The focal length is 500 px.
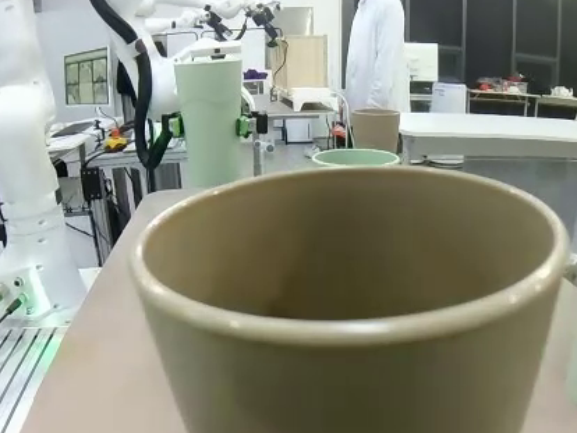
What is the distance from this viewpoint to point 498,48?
538.5 centimetres

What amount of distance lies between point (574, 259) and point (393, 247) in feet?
8.035

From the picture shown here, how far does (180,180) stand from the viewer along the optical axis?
2.781 meters

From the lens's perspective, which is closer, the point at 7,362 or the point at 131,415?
the point at 131,415

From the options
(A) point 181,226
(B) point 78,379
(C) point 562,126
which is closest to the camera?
(A) point 181,226

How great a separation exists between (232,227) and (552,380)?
1.277 ft

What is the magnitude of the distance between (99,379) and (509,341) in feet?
1.426

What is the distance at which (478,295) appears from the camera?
0.104 m

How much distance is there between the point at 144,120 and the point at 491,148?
4.498ft

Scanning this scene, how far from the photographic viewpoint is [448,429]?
6.1cm

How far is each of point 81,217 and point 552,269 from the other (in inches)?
104.52

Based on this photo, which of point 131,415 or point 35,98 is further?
point 35,98

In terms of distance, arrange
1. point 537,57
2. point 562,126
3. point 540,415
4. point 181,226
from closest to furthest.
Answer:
1. point 181,226
2. point 540,415
3. point 562,126
4. point 537,57

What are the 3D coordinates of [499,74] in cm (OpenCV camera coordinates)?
(249.6, -176.1, 549.7)

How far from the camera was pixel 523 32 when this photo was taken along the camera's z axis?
532.1cm

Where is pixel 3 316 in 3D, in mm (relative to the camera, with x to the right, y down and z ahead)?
(-475, 154, 726)

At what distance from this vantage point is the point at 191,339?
6.3 centimetres

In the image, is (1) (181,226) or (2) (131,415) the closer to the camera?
(1) (181,226)

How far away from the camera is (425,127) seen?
6.040 ft

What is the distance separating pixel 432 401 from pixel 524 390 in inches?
0.84

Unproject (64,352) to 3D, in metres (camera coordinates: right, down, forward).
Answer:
(-0.231, 0.134, 0.463)

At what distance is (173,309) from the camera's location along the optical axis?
0.209 ft

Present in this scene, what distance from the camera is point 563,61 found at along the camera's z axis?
543.1 cm
